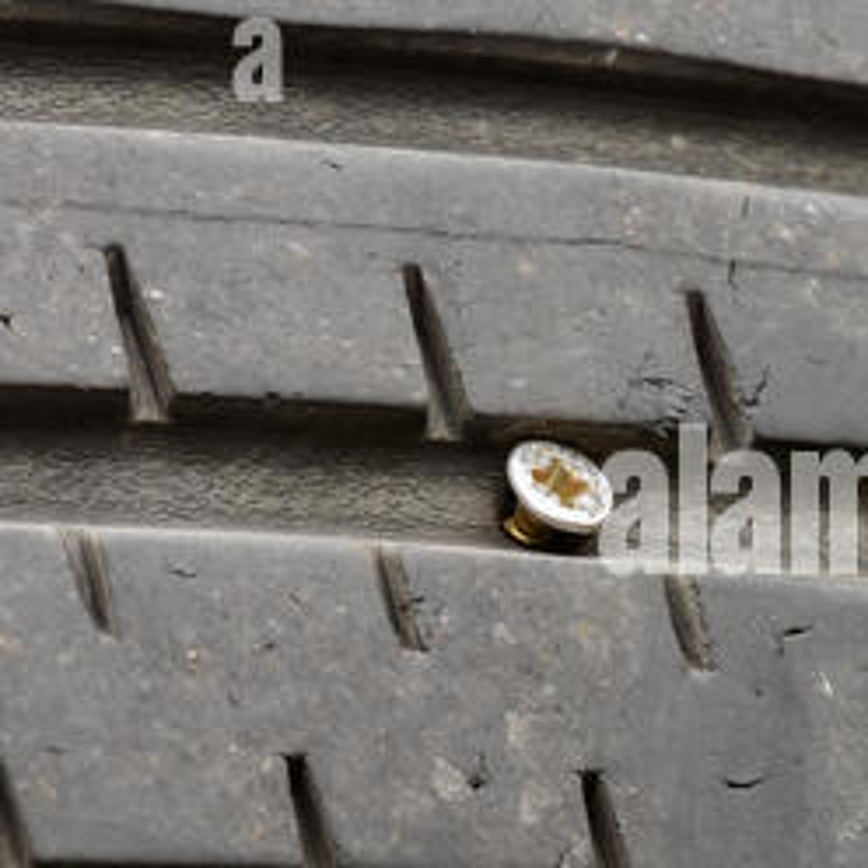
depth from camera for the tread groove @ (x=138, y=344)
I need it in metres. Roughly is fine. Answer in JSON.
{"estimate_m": 0.39}
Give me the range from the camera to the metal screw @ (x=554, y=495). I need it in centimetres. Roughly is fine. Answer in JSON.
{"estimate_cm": 39}
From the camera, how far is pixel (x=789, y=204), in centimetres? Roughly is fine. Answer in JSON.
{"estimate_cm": 41}
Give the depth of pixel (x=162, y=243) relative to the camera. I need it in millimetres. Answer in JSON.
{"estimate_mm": 388}
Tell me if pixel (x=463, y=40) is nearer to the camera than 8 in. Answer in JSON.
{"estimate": false}
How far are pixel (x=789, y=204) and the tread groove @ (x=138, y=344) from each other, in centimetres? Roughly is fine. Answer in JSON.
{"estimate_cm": 6}
